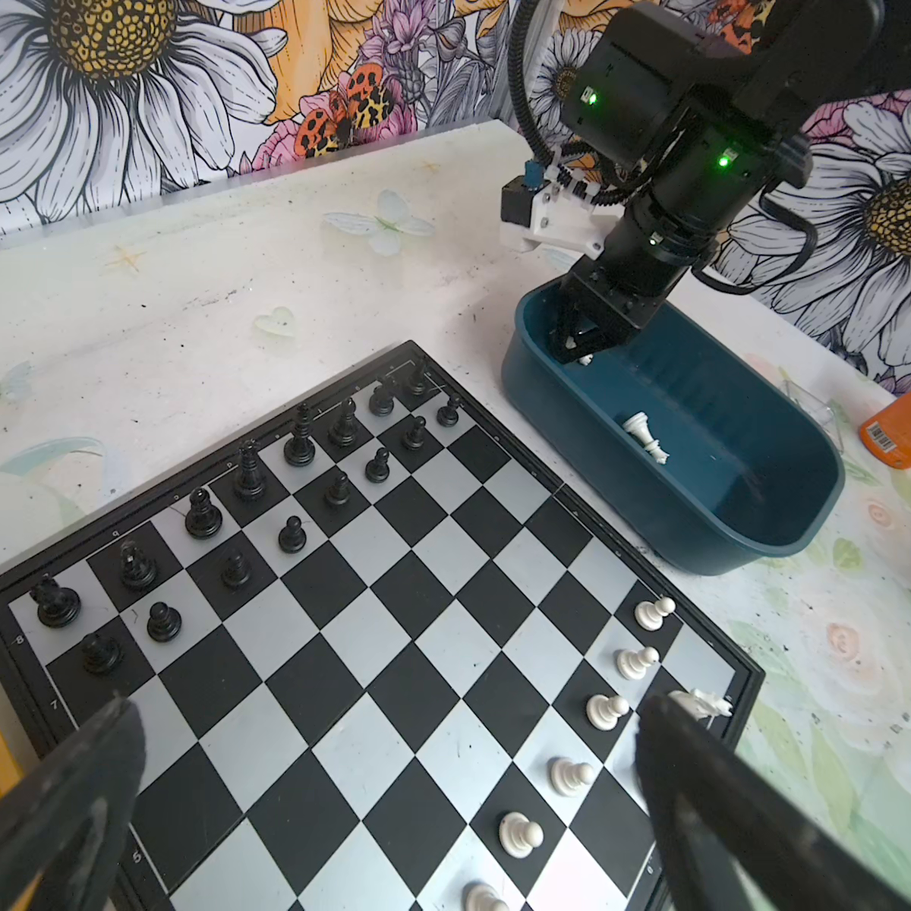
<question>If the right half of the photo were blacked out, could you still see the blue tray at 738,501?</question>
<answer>no</answer>
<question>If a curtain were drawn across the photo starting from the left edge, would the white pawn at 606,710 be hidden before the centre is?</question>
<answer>no</answer>
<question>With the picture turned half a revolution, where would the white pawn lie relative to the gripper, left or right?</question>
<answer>left</answer>
